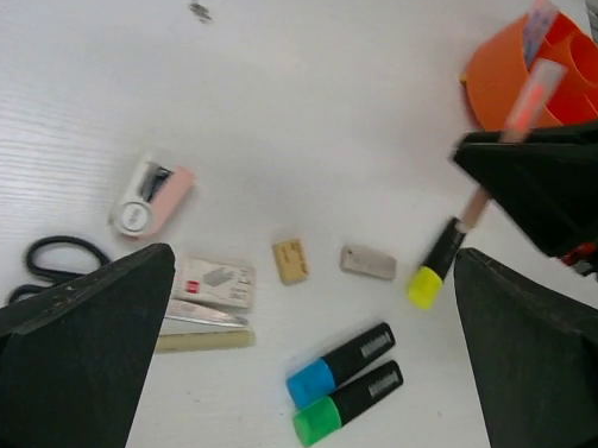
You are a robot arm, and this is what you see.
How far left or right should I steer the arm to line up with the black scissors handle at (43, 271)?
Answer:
left by 17.7cm
